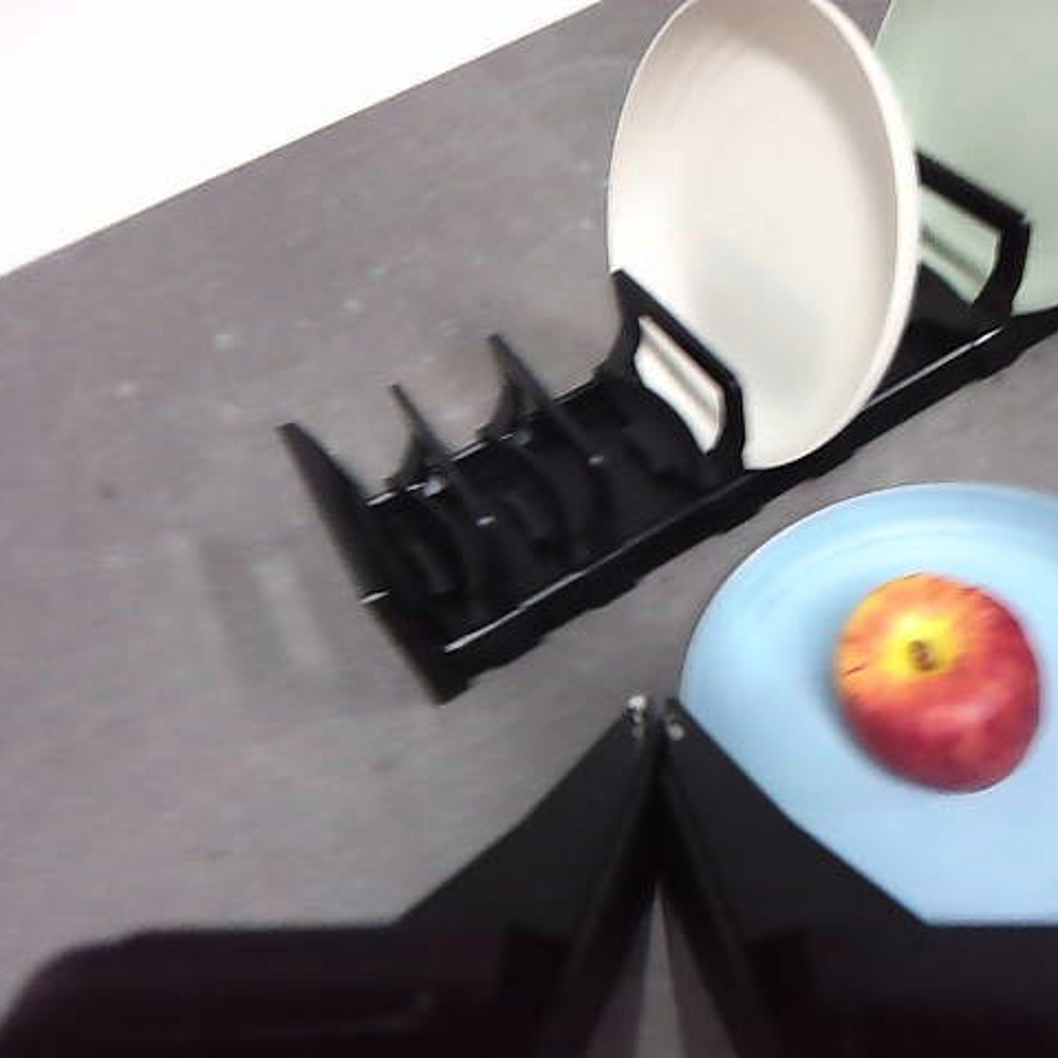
Q1. To grab the apple, should the gripper move toward the right or left side of the image?
1: right
2: left
A1. 1: right

Q2. Moving the apple away from the photo's centre by pushing: which side is the pusher on, right or left?
1: right
2: left
A2. 2: left

